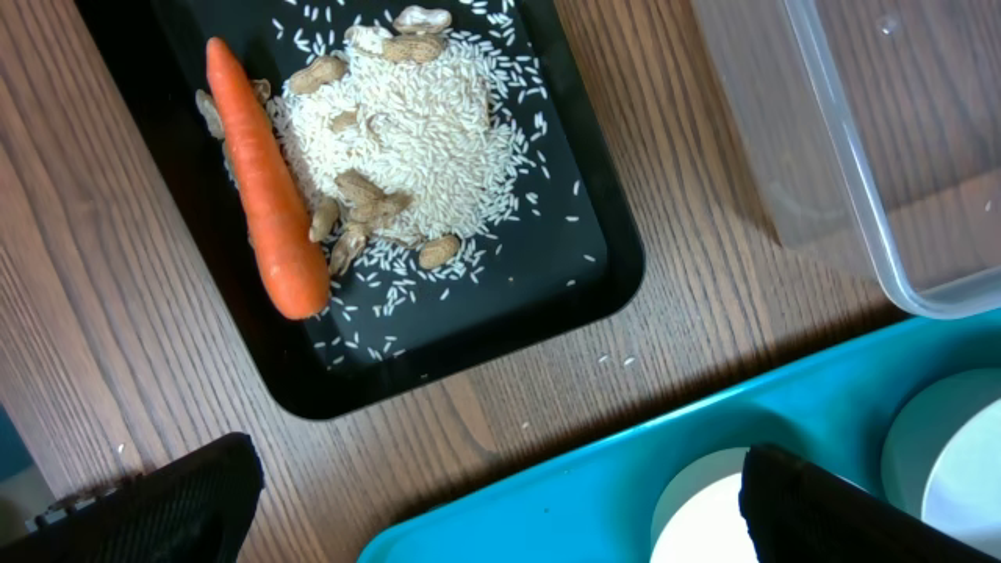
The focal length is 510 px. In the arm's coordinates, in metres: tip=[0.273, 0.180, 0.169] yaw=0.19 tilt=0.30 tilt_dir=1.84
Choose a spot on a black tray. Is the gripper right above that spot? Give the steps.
Black tray: pixel (512, 311)
Where the gripper would land: (508, 297)
Gap right in the image ≈ 0.003 m
Gap up in the image ≈ -0.008 m
Image right, in the arm's axes = (cos(yaw), sin(yaw)) = (cos(0.19), sin(0.19)) = (0.982, 0.189)
Image up, in the arm's axes = (-sin(yaw), cos(yaw)) = (-0.189, 0.982)
Move = gap right × image right + gap up × image up = 0.003 × (0.982, 0.189) + (-0.008) × (-0.189, 0.982) = (0.004, -0.007) m
Goal = tip + move = (0.273, 0.180) + (0.004, -0.007) = (0.277, 0.173) m
Distance to move = √(0.004² + (-0.007)²) = 0.008 m
Lined up (within 0.02 m)? 0.008 < 0.02, so yes
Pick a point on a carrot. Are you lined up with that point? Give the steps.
Carrot: pixel (290, 257)
Where the gripper would land: (508, 297)
Gap right in the image ≈ -0.103 m
Gap up in the image ≈ 0.023 m
Image right, in the arm's axes = (cos(yaw), sin(yaw)) = (cos(0.19), sin(0.19)) = (0.982, 0.189)
Image up, in the arm's axes = (-sin(yaw), cos(yaw)) = (-0.189, 0.982)
Move = gap right × image right + gap up × image up = -0.103 × (0.982, 0.189) + 0.023 × (-0.189, 0.982) = (-0.105, 0.003) m
Goal = tip + move = (0.273, 0.180) + (-0.105, 0.003) = (0.168, 0.183) m
Distance to move = √((-0.105)² + 0.003²) = 0.105 m
Lined up (within 0.02 m)? 0.105 ≥ 0.02, so no
